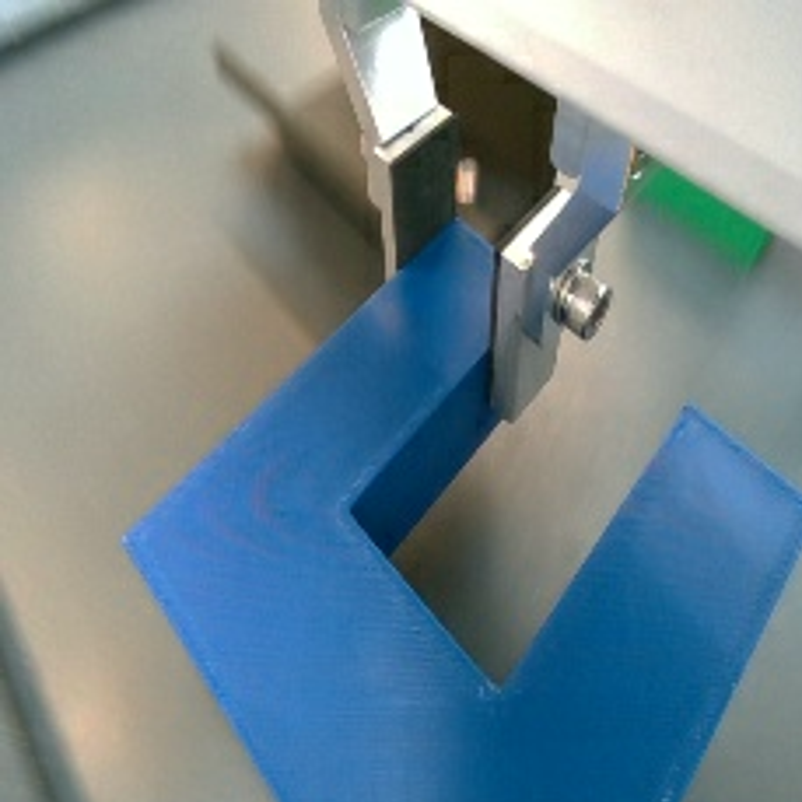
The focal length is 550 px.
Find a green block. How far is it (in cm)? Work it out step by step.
Pixel: (740, 239)
Edges: (642, 175), (759, 251)
Size in pixels = √((759 - 642)² + (251 - 175)²) = 140 px
True size ≈ 5.5 cm
Depth = focal length × true size / size in pixels = 550 × 5.5 / 140 = 21.6 cm
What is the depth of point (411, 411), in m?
0.13
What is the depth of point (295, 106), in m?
0.28
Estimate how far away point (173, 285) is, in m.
0.22
